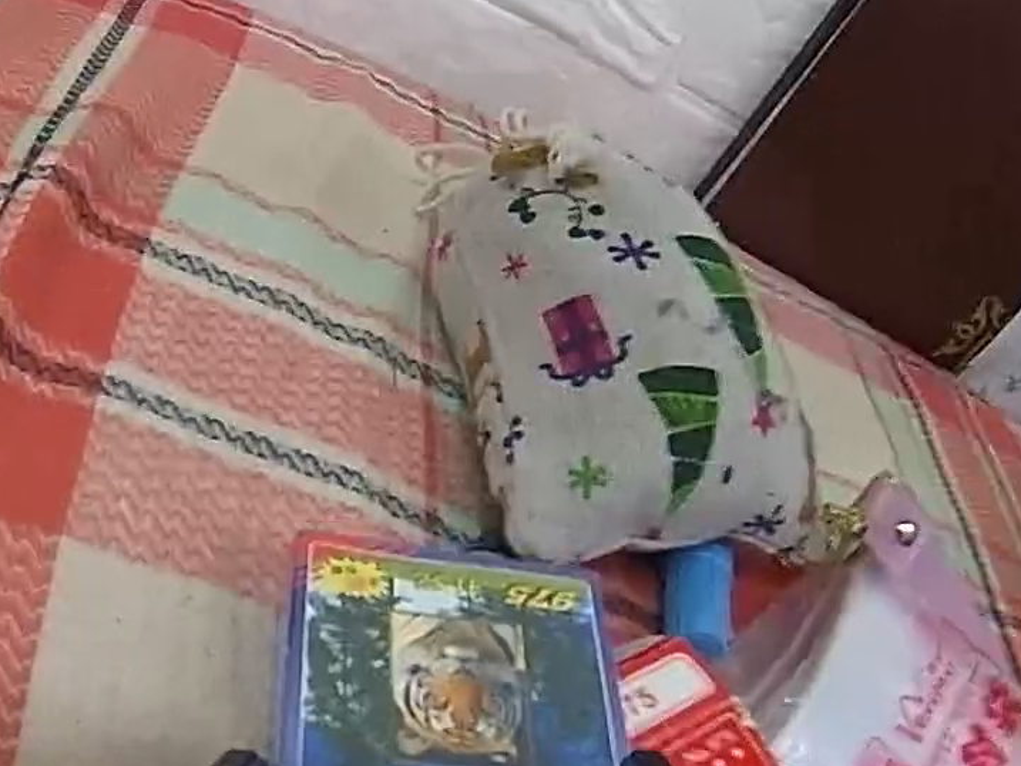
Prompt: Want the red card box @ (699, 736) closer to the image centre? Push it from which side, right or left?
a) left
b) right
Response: b)

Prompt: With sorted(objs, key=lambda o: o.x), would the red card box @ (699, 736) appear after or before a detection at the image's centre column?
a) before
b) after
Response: b)

